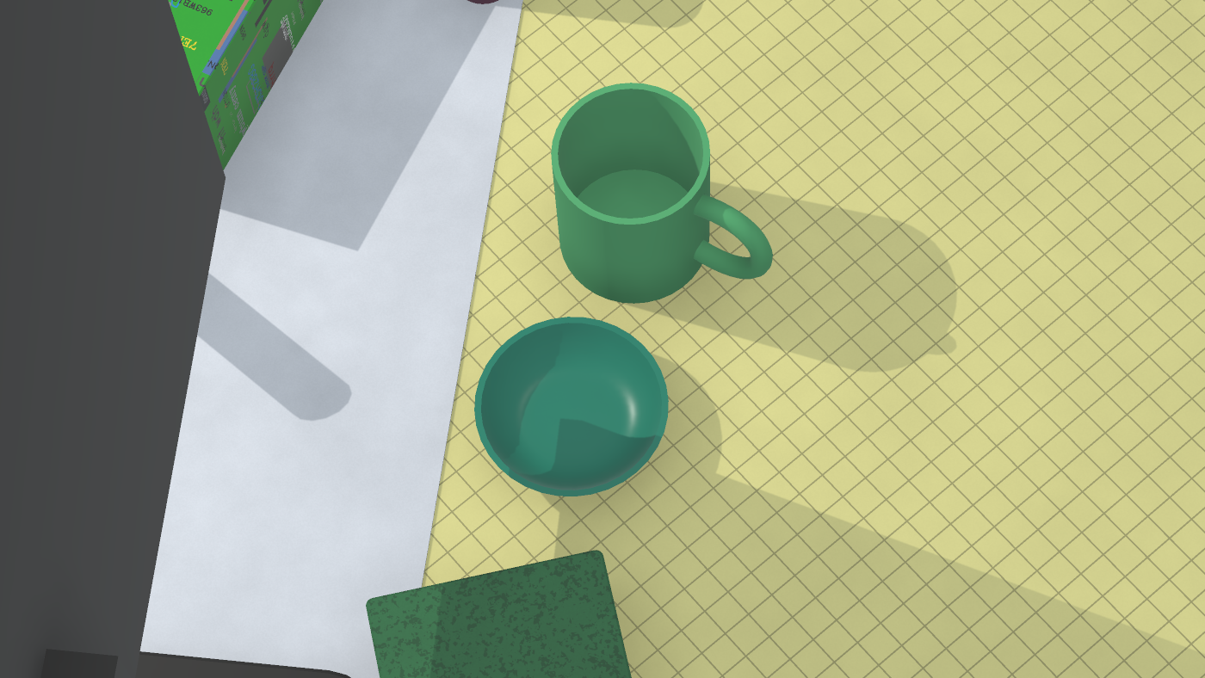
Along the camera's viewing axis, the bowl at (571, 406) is 1.3 m out.
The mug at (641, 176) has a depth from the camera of 1.4 m.
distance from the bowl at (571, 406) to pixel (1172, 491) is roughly 0.3 m
